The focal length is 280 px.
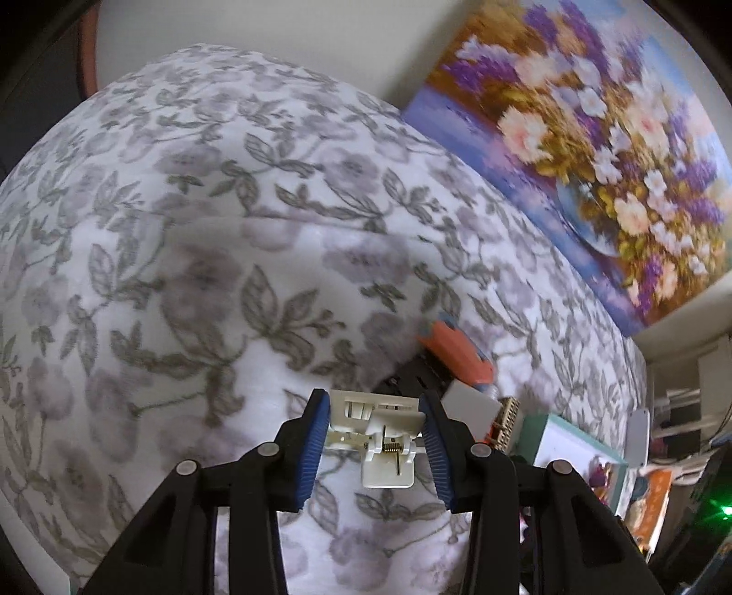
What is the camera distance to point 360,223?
24.0 cm

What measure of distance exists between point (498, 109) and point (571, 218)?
0.626 feet

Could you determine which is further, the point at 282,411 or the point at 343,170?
the point at 343,170

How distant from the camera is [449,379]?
20.3cm

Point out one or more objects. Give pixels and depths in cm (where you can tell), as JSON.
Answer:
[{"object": "floral cloth", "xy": [192, 284], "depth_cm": 17.2}, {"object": "white plastic clip", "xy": [382, 433], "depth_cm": 10.8}, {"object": "flower painting", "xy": [595, 151]}]

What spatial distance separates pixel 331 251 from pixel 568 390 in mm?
319

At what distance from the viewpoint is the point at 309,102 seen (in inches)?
10.89

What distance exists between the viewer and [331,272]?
8.51 inches

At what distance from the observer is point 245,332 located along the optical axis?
17.8cm

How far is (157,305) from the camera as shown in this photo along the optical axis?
15.8 cm

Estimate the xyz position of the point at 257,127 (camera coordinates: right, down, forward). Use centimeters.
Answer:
(-12.5, -21.4, 23.6)

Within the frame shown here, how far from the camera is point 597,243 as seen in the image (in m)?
0.323

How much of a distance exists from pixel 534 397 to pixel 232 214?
0.334 m

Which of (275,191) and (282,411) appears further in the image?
(275,191)

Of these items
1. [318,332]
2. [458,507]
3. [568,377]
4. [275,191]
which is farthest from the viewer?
[568,377]

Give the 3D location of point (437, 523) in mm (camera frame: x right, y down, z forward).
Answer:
(54, 164, 181)

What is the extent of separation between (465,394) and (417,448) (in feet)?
0.297

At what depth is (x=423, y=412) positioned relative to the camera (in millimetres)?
109
